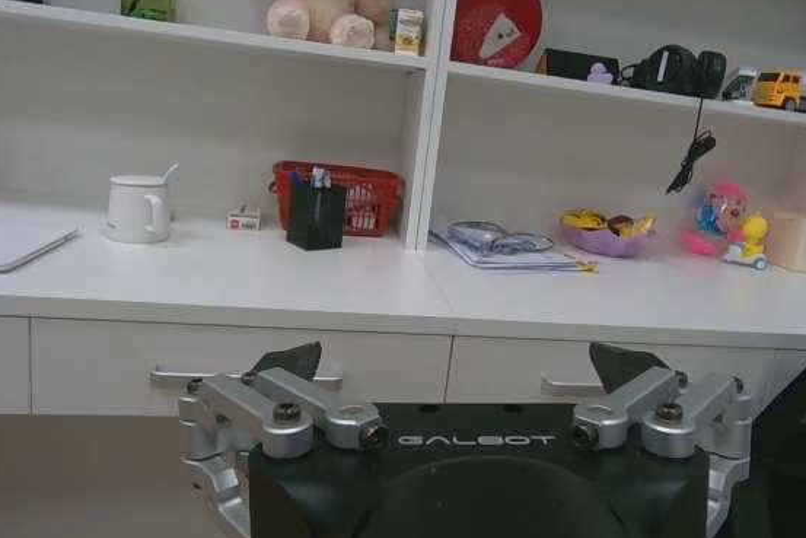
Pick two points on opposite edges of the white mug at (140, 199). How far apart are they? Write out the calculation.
Real size ≈ 10.4 cm
Opposite edges: (136, 242), (143, 175)
Apparent size = √((143 − 136)² + (242 − 175)²) = 67 px
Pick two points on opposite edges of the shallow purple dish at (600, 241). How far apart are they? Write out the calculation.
Real size ≈ 16.1 cm
Opposite edges: (566, 238), (644, 245)
Apparent size = √((644 − 566)² + (245 − 238)²) = 78 px
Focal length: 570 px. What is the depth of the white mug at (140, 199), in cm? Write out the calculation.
Depth = focal length × real size ÷ apparent size = 570 × 10.4 ÷ 67 = 88.5 cm
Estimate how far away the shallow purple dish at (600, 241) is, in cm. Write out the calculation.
Depth = focal length × real size ÷ apparent size = 570 × 16.1 ÷ 78 = 117.7 cm
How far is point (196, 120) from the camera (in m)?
1.165
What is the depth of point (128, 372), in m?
0.677
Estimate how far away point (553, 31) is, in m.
1.256
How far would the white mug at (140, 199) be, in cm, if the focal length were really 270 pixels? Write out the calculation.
Depth = focal length × real size ÷ apparent size = 270 × 10.4 ÷ 67 = 41.9 cm
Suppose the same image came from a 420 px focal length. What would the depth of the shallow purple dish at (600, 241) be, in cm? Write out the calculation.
Depth = focal length × real size ÷ apparent size = 420 × 16.1 ÷ 78 = 86.7 cm
